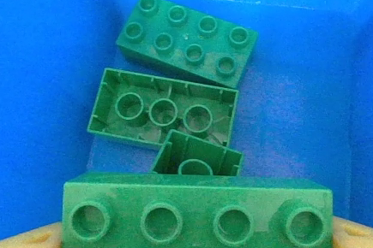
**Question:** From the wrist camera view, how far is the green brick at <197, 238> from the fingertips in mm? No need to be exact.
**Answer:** 18

